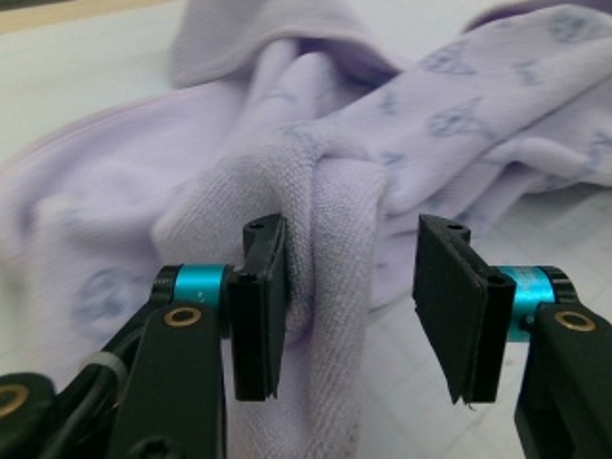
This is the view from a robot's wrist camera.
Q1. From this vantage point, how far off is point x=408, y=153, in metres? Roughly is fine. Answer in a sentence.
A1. The camera sees point x=408, y=153 at a depth of 0.16 metres.

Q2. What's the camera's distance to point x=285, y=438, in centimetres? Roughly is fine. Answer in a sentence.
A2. Measured from the camera, point x=285, y=438 is 9 centimetres away.

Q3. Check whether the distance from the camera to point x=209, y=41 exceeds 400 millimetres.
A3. No

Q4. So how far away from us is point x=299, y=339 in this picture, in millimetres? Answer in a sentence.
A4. From the lens, point x=299, y=339 is about 99 millimetres away.

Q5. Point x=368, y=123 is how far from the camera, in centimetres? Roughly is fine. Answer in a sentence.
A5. The depth of point x=368, y=123 is 17 centimetres.

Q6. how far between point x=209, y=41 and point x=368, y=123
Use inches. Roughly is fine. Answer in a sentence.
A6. Point x=209, y=41 and point x=368, y=123 are 5 inches apart.

